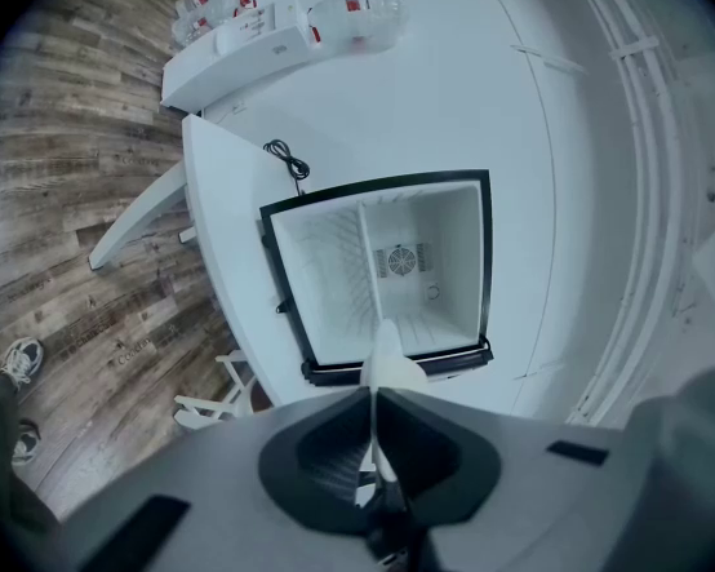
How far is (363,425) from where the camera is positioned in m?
0.09

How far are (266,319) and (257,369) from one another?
0.331 ft

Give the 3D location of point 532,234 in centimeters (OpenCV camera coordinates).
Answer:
(105.5, -32.8, 90.5)

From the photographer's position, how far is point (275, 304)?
420 millimetres

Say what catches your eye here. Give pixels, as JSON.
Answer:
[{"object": "plate", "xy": [389, 359]}]

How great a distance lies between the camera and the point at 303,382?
0.47 m

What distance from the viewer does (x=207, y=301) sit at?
3.105 ft

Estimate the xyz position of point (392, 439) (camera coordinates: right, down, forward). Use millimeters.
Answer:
(18, 82, 86)

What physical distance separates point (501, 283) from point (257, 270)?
1269mm

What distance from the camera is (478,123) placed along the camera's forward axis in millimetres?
735

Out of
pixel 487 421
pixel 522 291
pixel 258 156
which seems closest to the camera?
pixel 487 421

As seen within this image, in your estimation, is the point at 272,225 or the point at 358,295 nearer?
the point at 272,225

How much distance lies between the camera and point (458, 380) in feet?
4.28

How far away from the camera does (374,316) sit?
2.070 ft

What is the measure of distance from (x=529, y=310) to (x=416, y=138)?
52.21 inches

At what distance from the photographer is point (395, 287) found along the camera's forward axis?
2.000ft

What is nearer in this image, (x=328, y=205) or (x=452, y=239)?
(x=328, y=205)

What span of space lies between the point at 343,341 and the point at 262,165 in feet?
1.67
